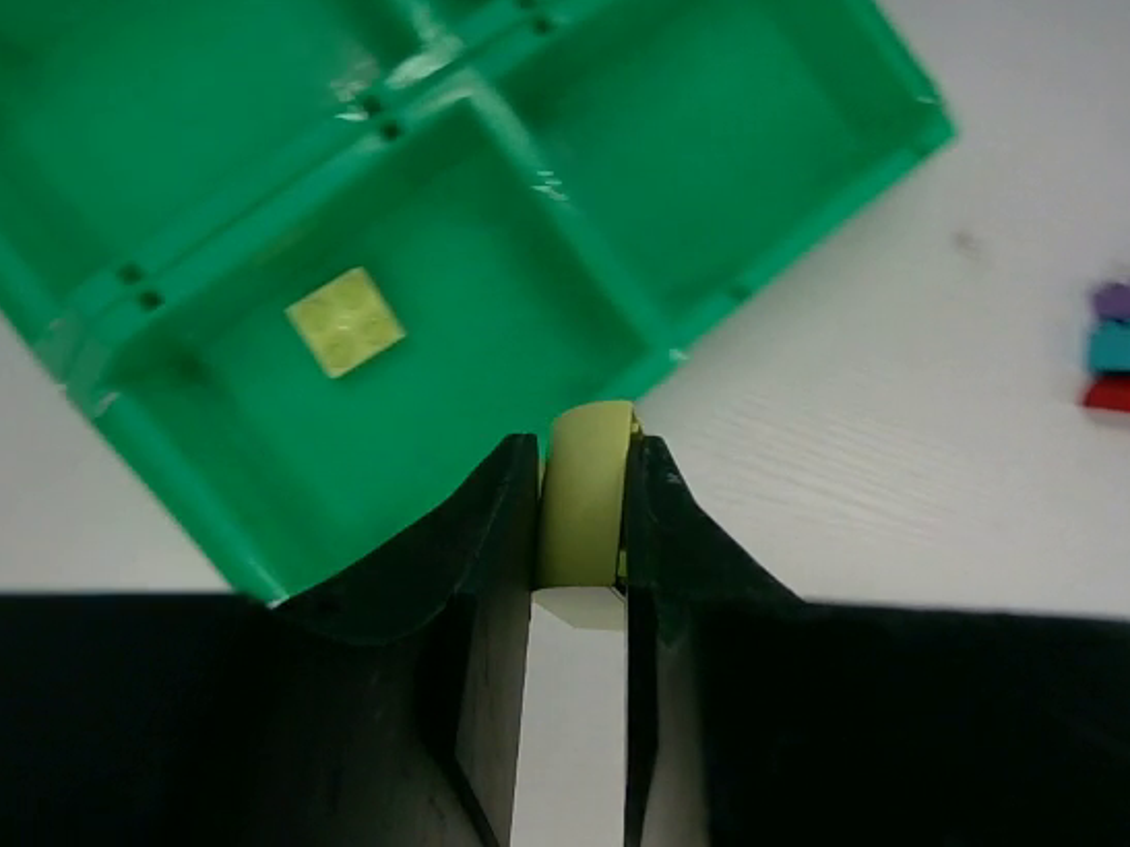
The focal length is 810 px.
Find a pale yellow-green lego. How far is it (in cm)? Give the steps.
Location: (348, 325)
Edges: (322, 286), (368, 359)
Size in the image = √((368 - 322)² + (359 - 286)²) = 86 px
True size ≈ 3.2 cm
Depth = focal length × true size / size in the image = 810 × 3.2 / 86 = 30.1 cm
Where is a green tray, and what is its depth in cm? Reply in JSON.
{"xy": [228, 102], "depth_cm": 31.4}
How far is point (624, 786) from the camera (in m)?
0.346
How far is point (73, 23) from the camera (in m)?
0.293
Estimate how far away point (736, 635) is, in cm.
3.4
